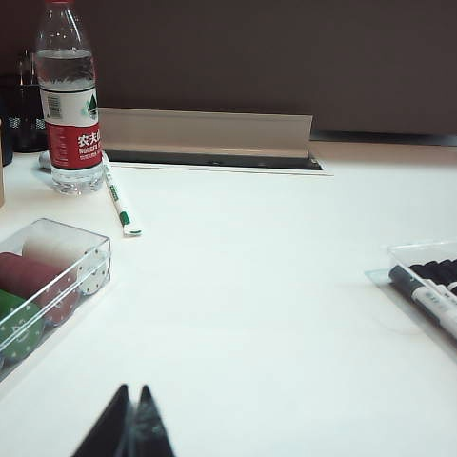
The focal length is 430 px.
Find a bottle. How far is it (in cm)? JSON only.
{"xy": [64, 54], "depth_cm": 46.0}
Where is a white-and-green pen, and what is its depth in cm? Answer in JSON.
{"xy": [131, 228], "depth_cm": 46.1}
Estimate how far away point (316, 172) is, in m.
0.621
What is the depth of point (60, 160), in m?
0.520
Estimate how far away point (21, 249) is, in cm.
37.7
